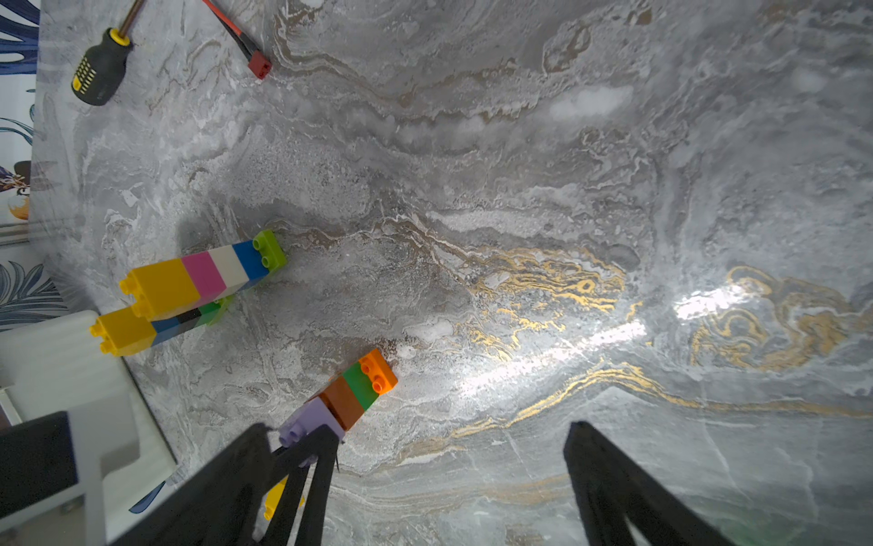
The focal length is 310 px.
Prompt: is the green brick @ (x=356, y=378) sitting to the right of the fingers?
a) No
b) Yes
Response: a

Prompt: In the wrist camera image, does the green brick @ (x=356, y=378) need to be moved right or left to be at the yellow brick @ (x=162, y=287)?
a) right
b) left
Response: b

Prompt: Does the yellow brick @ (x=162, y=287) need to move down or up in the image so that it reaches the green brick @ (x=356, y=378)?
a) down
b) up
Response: a

